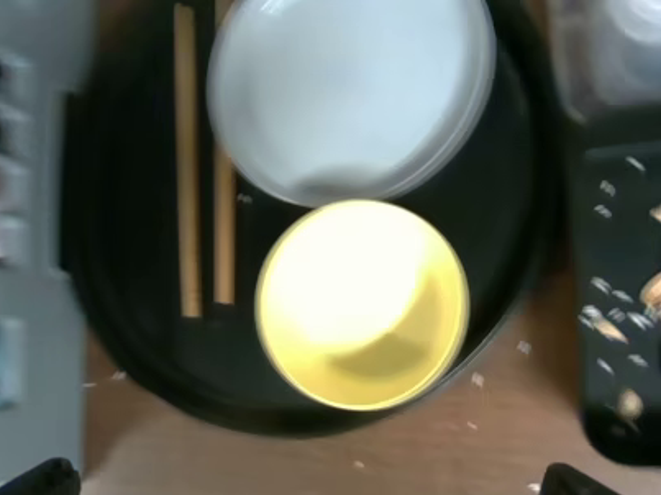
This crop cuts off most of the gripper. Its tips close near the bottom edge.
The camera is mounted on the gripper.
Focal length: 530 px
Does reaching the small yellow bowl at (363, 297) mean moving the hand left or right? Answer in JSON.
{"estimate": "right"}
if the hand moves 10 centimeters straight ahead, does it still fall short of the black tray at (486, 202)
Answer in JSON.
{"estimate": true}
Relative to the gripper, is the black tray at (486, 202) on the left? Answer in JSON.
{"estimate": false}
